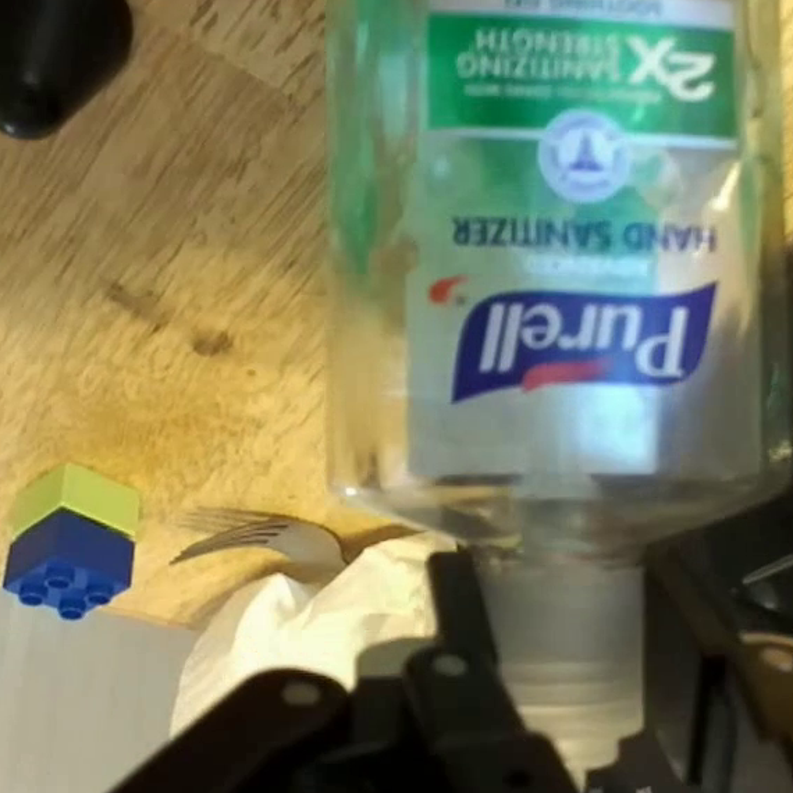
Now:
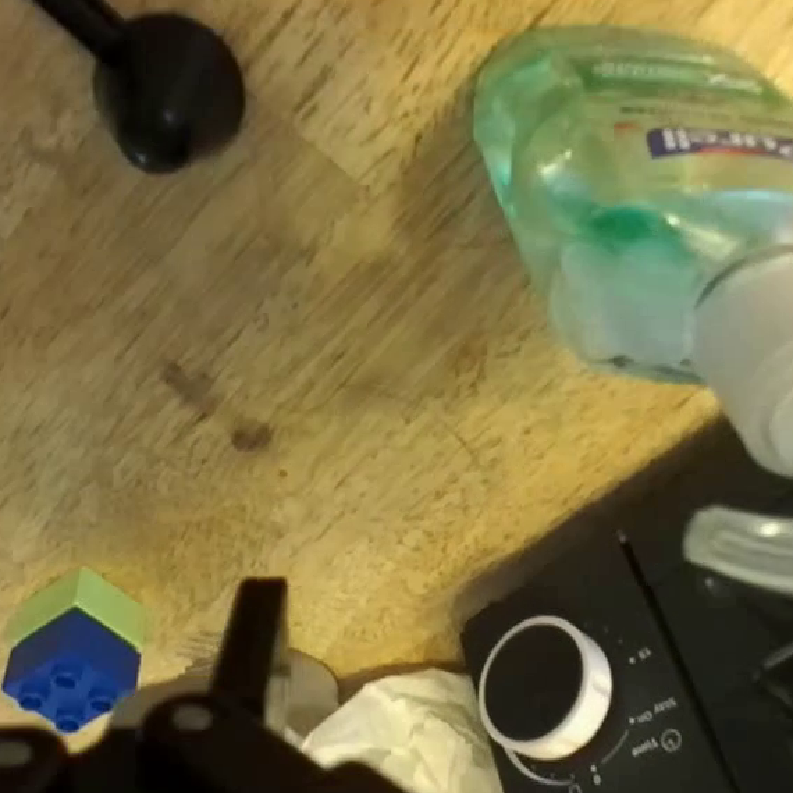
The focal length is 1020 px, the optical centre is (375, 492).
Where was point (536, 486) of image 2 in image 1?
hidden
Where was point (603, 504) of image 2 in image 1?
hidden
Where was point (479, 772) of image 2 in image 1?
hidden
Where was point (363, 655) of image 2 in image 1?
[361, 519]
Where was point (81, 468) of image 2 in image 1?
[44, 380]
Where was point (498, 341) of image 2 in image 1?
hidden
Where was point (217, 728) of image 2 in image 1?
on the gripper
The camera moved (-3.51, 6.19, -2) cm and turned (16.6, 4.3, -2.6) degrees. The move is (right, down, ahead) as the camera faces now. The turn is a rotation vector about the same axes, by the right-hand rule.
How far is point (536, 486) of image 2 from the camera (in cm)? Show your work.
In image 1: hidden, so can't triangulate
Depth by eye ≈ 36.3 cm
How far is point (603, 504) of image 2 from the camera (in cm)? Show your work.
In image 1: hidden, so can't triangulate
Depth by eye ≈ 36.9 cm
